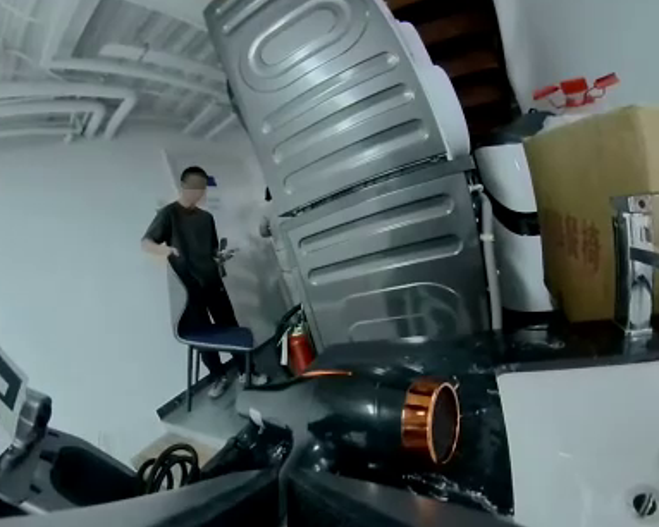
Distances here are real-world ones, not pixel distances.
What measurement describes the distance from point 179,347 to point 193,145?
1971mm

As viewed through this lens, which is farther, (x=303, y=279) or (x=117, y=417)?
(x=117, y=417)

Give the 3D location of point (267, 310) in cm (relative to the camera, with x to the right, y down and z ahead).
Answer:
(-65.7, 49.2, 270.5)

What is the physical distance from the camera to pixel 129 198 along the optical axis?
1696 mm

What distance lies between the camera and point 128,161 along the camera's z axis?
5.759 feet

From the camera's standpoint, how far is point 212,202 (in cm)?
242.9

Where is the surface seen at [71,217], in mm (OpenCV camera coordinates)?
(-1651, -432, 1279)

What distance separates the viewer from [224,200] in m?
2.57

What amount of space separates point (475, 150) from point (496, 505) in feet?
4.86

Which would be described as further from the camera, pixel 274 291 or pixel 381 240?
pixel 274 291

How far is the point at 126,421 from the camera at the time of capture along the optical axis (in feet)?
3.85

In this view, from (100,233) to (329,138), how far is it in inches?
67.70

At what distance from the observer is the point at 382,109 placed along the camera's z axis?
61.9 centimetres

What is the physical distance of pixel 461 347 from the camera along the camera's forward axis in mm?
351

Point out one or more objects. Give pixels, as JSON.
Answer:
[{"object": "copper ring", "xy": [425, 419]}]

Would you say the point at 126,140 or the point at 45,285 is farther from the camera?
the point at 126,140

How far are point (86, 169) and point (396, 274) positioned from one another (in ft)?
7.07

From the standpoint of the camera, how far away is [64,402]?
89.2cm
